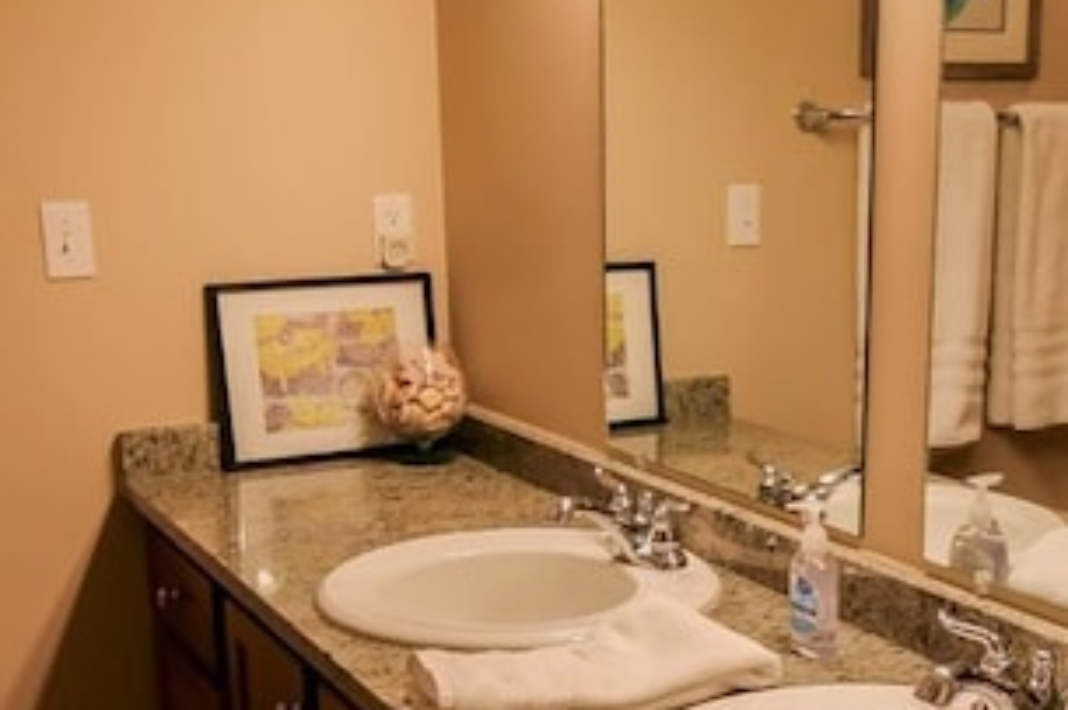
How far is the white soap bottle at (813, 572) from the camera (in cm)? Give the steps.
Edges: (814, 499), (814, 663)
Physical size ≈ 17.0 cm
Size in pixels = 663 - 499 = 164 px
Focal length ≈ 1660 px
Distance from the camera = focal length × physical size / size in pixels = 1660 × 17.0 / 164 = 172.1 cm
